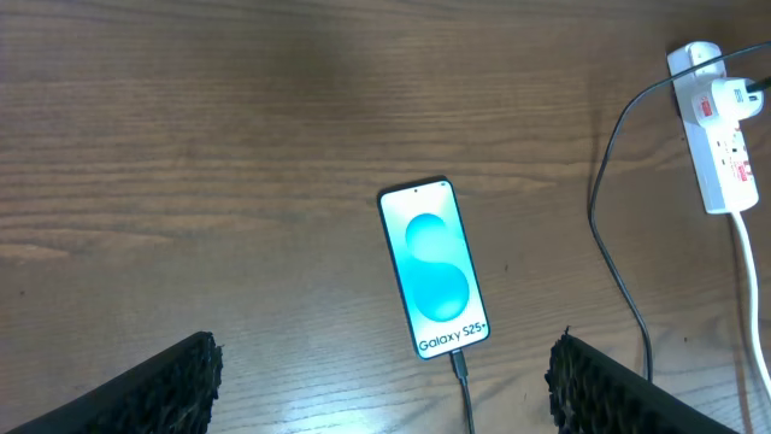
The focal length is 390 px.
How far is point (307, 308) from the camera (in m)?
0.34
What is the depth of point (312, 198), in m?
0.36
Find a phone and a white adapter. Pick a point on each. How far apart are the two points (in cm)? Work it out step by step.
Phone: pixel (442, 301), depth ≈ 36.5 cm
White adapter: pixel (716, 101), depth ≈ 42.3 cm
Gap across the image ≈ 36.9 cm
Depth gap = 42.3 - 36.5 = 5.8 cm
Distance = √(gap across the image² + depth gap²) = √(36.9² + 5.8²) = 37.4 cm
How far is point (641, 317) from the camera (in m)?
0.43
